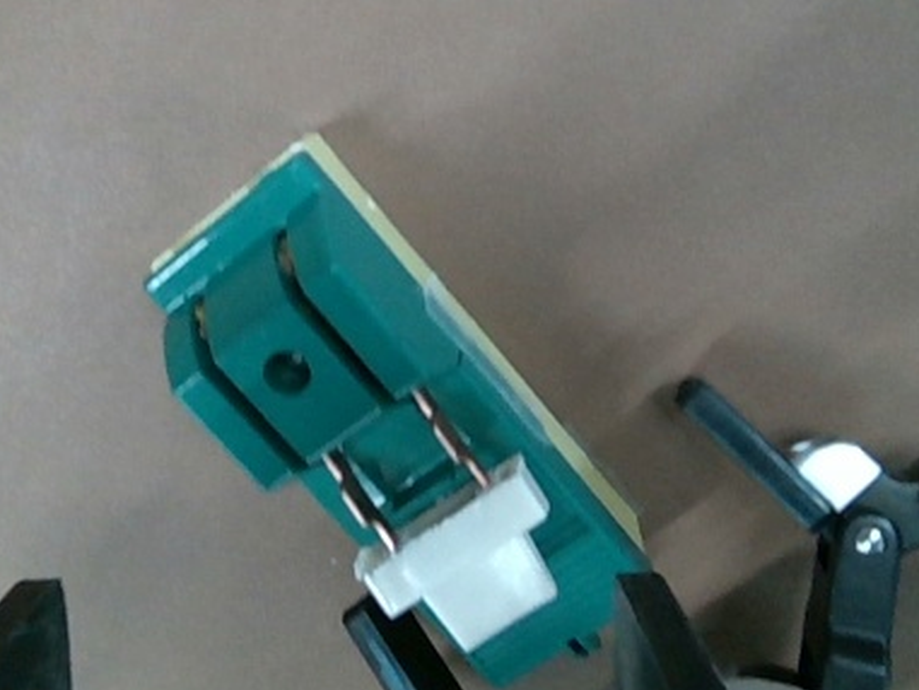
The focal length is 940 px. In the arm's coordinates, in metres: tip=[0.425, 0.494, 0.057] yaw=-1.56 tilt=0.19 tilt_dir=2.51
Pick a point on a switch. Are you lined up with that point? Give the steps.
Switch: at (350, 370)
Spot straight below the gripper: (359, 530)
Error right in the image ≈ 0.000 m
Error up in the image ≈ 0.036 m
Image right, in the arm's axes = (cos(yaw), sin(yaw)) = (cos(-1.56), sin(-1.56)) = (0.011, -1.000)
Image up, in the arm's axes = (-sin(yaw), cos(yaw)) = (1.000, 0.011)
Move = error right × image right + error up × image up = 0.000 × (0.011, -1.000) + 0.036 × (1.000, 0.011) = (0.036, 0.000) m
New position = tip + move = (0.425, 0.494) + (0.036, 0.000) = (0.461, 0.494) m
Length of the move = √(0.036² + 0.000²) = 0.036 m
Lined up (within 0.02 m)? 0.036 ≥ 0.02, so no
